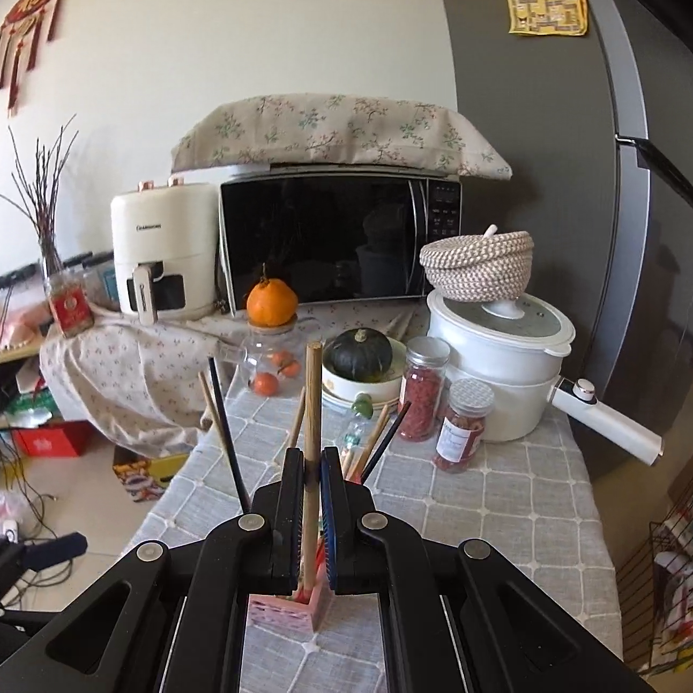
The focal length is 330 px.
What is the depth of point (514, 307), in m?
0.406
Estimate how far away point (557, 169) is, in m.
0.413
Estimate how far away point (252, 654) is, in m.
0.222
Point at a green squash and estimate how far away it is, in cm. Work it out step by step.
Location: (357, 355)
Endpoints: (358, 328), (358, 381)
Size in the image = 381 - 328 = 53 px
Actual size ≈ 8.3 cm
Distance = focal length × actual size / size in the image = 330 × 8.3 / 53 = 51.7 cm
